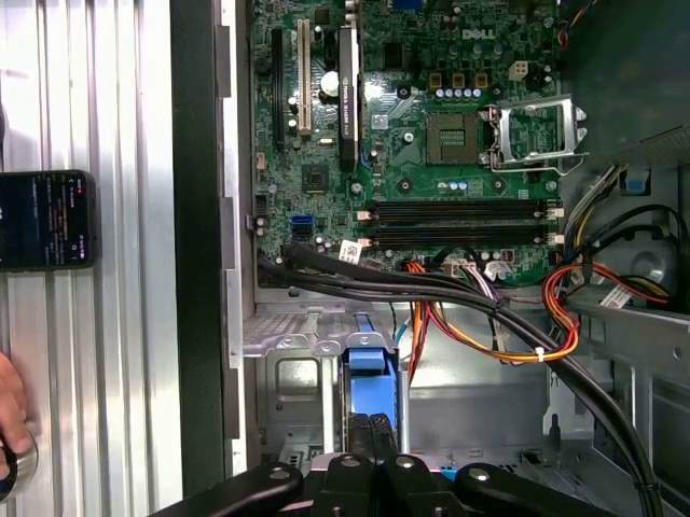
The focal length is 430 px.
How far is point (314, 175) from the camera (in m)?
0.337
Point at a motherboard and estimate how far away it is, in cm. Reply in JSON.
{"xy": [377, 128], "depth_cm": 34.0}
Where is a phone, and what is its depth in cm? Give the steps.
Location: (46, 205)
Edge pixels: (46, 172), (48, 270)
Apparent span = √((48 - 46)² + (270 - 172)²) = 98 px
True span ≈ 7.9 cm
Depth = focal length × true span / apparent span = 430 × 7.9 / 98 = 34.7 cm
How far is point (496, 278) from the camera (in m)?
0.342
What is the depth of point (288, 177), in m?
0.338
